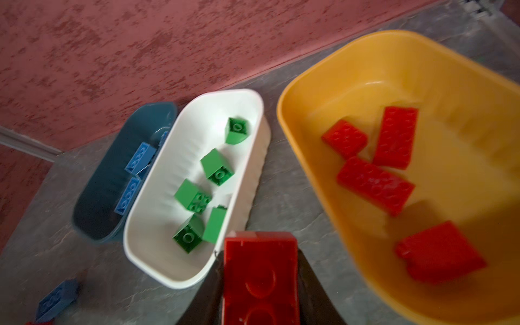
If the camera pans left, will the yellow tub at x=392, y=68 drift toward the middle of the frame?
no
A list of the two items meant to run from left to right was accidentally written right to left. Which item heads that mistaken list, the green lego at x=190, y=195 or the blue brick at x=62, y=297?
the green lego
